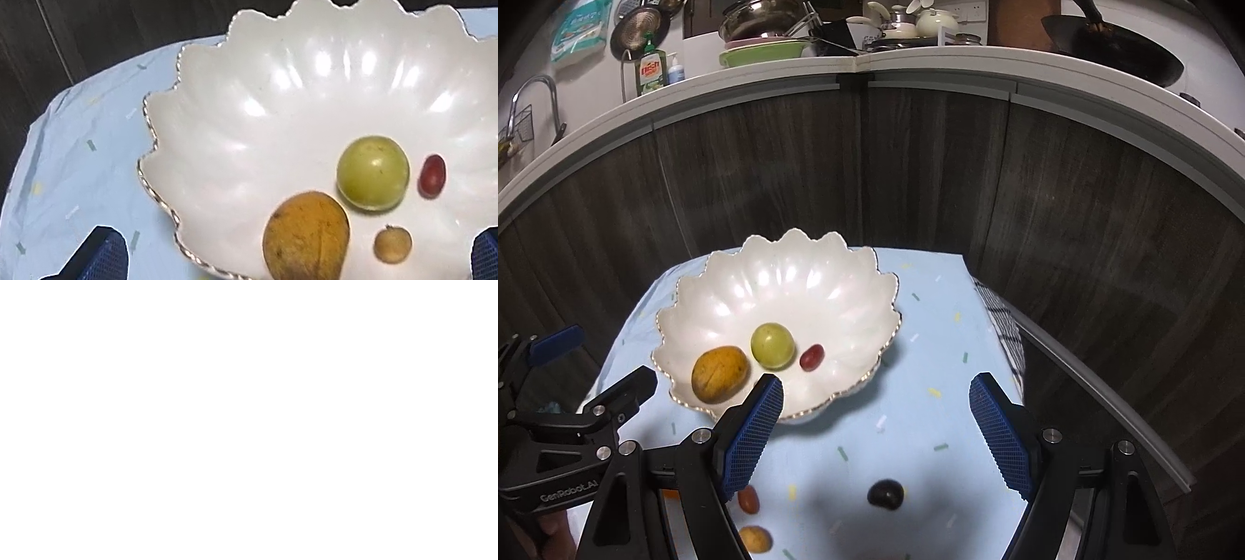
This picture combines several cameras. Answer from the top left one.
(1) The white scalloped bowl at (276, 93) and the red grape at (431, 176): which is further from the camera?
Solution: white scalloped bowl
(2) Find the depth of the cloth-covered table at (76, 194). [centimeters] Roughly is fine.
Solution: 31
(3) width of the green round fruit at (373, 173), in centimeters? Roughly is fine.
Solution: 5
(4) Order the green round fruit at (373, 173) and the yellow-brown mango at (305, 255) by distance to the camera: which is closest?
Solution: yellow-brown mango
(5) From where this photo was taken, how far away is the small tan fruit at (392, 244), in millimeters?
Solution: 248
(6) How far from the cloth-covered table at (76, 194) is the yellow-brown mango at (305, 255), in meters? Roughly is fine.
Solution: 0.20
